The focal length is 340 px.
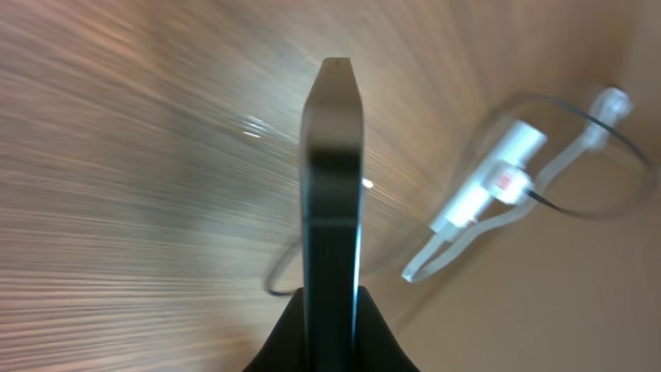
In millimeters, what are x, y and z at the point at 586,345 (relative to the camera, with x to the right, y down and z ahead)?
(560, 349, 726)

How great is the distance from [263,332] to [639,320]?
2.561ft

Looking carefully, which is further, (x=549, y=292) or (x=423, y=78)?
(x=549, y=292)

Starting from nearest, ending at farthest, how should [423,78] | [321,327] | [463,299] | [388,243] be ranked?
[321,327]
[423,78]
[388,243]
[463,299]

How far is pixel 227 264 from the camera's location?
0.282m

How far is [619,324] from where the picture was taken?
70.4cm

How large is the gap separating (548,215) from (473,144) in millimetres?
552

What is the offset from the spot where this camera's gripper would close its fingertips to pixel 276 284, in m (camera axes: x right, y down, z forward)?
(-0.057, 0.070, 0.258)

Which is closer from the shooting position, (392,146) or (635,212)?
(392,146)

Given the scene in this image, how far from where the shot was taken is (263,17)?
171 mm

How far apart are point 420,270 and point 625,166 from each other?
0.552 m

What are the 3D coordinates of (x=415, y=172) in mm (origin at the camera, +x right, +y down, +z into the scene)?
(94, -16, 374)

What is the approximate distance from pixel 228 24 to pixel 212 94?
0.122ft

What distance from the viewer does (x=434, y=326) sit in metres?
0.904

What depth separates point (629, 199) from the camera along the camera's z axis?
73.7 centimetres

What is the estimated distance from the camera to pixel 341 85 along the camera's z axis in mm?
66

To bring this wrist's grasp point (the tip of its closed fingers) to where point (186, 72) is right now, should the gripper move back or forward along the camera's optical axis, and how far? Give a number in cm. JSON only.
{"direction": "forward", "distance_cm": 7.0}

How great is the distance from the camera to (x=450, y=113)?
33.9 cm

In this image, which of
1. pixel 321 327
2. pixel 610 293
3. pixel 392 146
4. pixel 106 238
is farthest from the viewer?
pixel 610 293

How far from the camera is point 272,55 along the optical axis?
0.186 meters

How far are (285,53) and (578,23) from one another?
37.7cm

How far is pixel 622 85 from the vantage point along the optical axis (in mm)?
608

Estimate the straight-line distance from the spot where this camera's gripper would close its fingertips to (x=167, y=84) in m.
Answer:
0.134

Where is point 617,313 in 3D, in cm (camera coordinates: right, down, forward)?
(61.2, 27.2, 70.8)

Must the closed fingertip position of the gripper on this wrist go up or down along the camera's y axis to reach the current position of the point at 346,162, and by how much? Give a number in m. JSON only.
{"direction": "up", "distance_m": 0.038}
